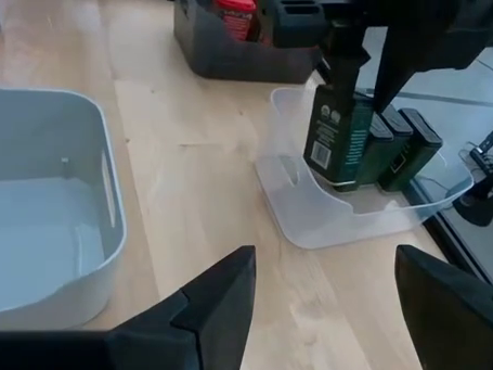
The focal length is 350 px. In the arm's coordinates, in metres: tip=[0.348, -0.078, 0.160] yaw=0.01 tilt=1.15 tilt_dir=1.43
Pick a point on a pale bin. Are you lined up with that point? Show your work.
Pale bin: pixel (17, 218)
Spot straight below the gripper: below the image
Offset right in the image ≈ -0.165 m
Offset up in the image ≈ 0.097 m
Image right, in the arm's axes = (cos(yaw), sin(yaw)) = (cos(0.01), sin(0.01)) = (1.000, 0.010)
Image up, in the arm's axes = (-sin(yaw), cos(yaw)) = (-0.010, 1.000)
Move = offset right × image right + offset up × image up = -0.165 × (1.000, 0.010) + 0.097 × (-0.010, 1.000) = (-0.166, 0.095) m
Target = tip + move = (0.348, -0.078) + (-0.166, 0.095) = (0.182, 0.017) m
Distance to move = √((-0.166)² + 0.095²) = 0.191 m
Lined up (within 0.02 m)? 0.191 ≥ 0.02, so no
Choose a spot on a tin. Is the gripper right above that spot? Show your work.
Tin: pixel (334, 135)
Spot straight below the gripper: below the image
Offset right in the image ≈ 0.057 m
Offset up in the image ≈ 0.198 m
Image right, in the arm's axes = (cos(yaw), sin(yaw)) = (cos(0.01), sin(0.01)) = (1.000, 0.010)
Image up, in the arm's axes = (-sin(yaw), cos(yaw)) = (-0.010, 1.000)
Move = offset right × image right + offset up × image up = 0.057 × (1.000, 0.010) + 0.198 × (-0.010, 1.000) = (0.055, 0.199) m
Target = tip + move = (0.348, -0.078) + (0.055, 0.199) = (0.403, 0.121) m
Distance to move = √(0.055² + 0.199²) = 0.206 m
Lined up (within 0.02 m)? 0.206 ≥ 0.02, so no
